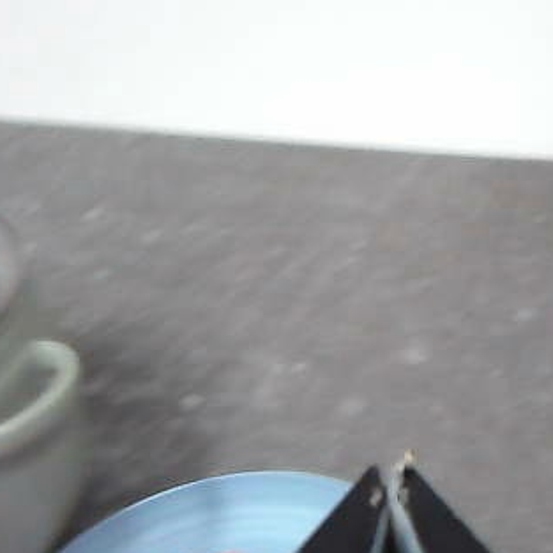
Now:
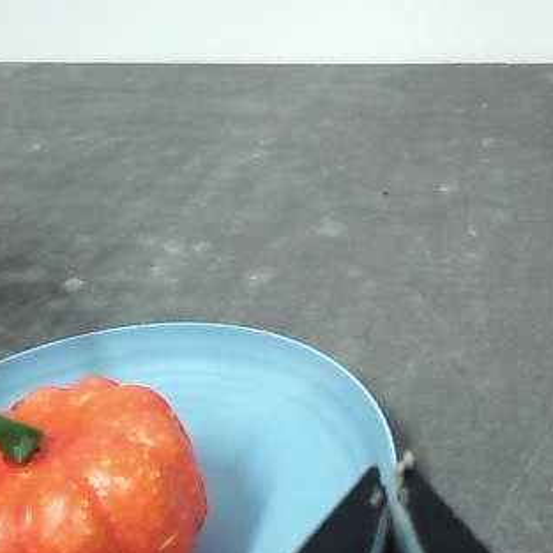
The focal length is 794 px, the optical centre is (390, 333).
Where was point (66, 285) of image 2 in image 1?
[183, 403]
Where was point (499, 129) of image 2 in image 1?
out of view
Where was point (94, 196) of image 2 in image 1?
[206, 300]
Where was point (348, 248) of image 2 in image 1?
[432, 378]
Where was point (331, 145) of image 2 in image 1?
[418, 253]
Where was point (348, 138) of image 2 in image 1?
[434, 246]
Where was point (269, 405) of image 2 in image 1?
out of view
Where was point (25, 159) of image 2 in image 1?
[144, 251]
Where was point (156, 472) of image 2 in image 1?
out of view
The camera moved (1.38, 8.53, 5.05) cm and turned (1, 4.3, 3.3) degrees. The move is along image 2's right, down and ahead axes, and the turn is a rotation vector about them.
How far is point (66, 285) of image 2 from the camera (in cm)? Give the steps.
Same point in image 1: (183, 403)
Lens distortion: small
Corrected for the turn = (183, 403) rotated by (-1, -4.3, -3.3) degrees = (122, 433)
Shift in y = 433 - 285 = 148 px
Pixels from centre = 433 - 333 = 100 px
Depth = (focal length * move down - pixels from centre * move ahead) / shift = (794 * 8.53 - 100 * 5.05) / 148 = (6772.82 - 505) / 148 = 6267.82 / 148 = 42.4 cm
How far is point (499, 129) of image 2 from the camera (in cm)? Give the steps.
Same point in image 1: out of view, so can't triangulate
Estimated depth ~ 58.3 cm
